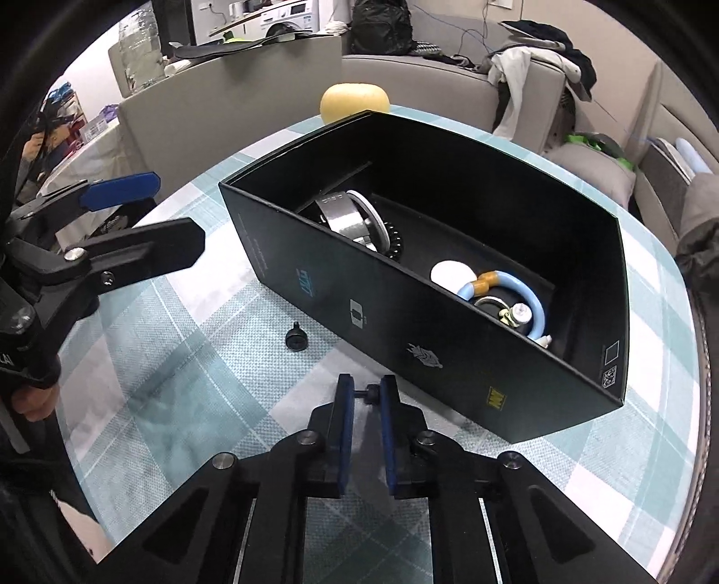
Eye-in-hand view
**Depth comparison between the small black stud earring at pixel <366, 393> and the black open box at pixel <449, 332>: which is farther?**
The small black stud earring.

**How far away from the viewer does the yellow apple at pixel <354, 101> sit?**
About 21.8 cm.

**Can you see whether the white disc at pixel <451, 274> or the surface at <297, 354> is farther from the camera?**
The white disc at pixel <451, 274>.

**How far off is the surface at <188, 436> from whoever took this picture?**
About 11.1 cm.

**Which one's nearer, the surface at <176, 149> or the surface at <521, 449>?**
The surface at <521, 449>.

